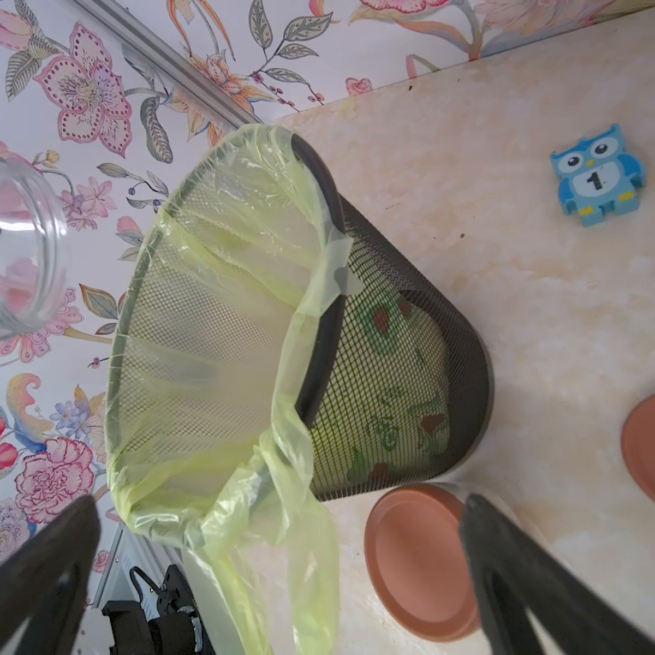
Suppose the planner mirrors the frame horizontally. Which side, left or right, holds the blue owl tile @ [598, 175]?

left

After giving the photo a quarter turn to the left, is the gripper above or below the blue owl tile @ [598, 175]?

below

